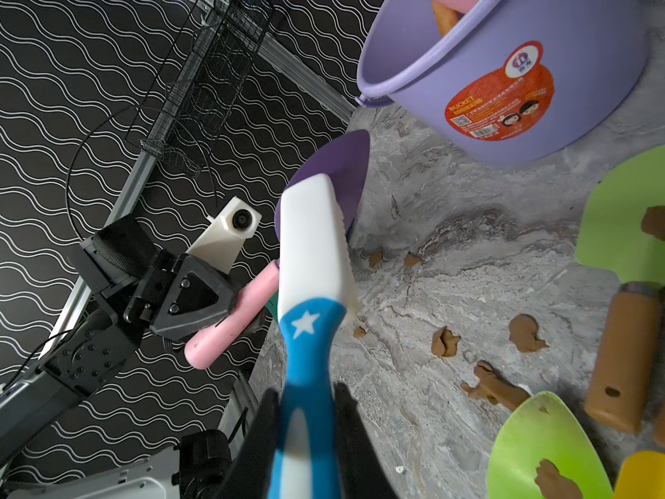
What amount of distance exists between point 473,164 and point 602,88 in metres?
0.132

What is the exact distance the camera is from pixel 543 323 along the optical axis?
0.837 feet

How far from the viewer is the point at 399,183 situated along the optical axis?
1.573 feet

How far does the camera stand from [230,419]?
63.6cm

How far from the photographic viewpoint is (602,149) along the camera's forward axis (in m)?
0.271

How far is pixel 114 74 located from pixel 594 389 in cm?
81.3

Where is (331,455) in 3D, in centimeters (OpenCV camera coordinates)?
(-0.1, 5.0, 7.4)

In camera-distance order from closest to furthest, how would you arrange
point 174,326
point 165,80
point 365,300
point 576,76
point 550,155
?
point 174,326, point 576,76, point 550,155, point 365,300, point 165,80

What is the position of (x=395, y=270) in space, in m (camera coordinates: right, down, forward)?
(0.087, 0.027, 0.412)

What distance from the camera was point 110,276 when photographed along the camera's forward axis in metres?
0.255

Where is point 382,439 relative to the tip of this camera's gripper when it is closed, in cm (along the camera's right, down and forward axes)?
(5.9, 15.1, 23.2)

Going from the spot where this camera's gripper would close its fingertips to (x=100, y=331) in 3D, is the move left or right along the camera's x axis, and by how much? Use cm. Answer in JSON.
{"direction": "left", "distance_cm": 22.6}

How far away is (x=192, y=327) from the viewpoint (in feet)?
0.675

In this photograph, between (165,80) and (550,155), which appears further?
(165,80)

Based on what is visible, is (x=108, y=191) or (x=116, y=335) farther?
(x=108, y=191)

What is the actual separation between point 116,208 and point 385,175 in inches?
20.93

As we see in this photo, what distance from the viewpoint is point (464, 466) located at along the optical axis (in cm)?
25.9

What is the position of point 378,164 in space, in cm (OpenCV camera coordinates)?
(8.5, -15.7, 55.6)

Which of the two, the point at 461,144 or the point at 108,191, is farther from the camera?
the point at 108,191

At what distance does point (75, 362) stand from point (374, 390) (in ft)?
1.072

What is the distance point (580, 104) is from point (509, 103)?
61 millimetres

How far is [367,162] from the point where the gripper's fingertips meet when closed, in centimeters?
15.3

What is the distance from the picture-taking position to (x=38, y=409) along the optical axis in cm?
24.3

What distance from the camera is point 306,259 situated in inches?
5.18

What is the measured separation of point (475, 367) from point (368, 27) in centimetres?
61.8

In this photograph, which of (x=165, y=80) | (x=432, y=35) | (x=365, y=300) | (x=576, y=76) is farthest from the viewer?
(x=165, y=80)

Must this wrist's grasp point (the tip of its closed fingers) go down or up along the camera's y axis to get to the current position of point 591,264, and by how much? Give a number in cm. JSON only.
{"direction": "up", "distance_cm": 3.9}
